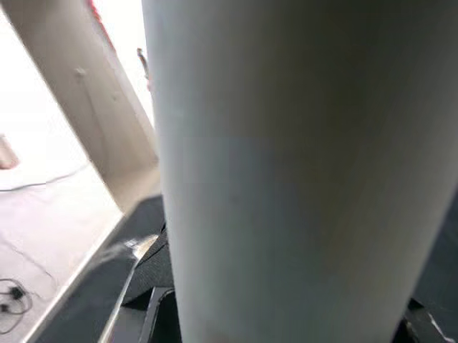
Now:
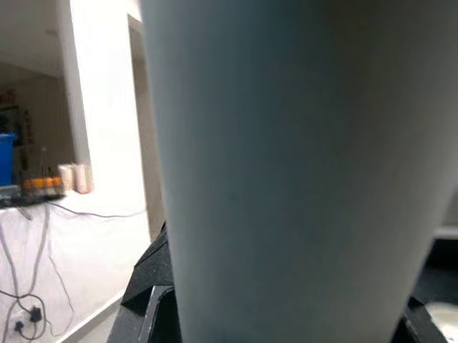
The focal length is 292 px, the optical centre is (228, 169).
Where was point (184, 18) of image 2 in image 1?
out of view
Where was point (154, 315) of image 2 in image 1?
on the gripper
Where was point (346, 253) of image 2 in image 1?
out of view
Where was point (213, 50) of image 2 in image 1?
out of view
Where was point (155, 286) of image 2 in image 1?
on the gripper
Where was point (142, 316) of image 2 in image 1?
on the gripper
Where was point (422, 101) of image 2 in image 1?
out of view
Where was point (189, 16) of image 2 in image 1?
out of view
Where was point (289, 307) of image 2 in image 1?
out of view
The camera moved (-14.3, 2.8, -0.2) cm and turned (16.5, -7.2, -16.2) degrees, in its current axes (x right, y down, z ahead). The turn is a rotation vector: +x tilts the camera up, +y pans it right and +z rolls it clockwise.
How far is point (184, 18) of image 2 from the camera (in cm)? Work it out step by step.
Same point in image 1: out of view, so can't triangulate
Estimated depth ≈ 4.2 cm
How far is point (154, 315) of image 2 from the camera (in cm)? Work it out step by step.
Same point in image 1: it moves with the camera, so can't triangulate
Estimated depth ≈ 6.0 cm
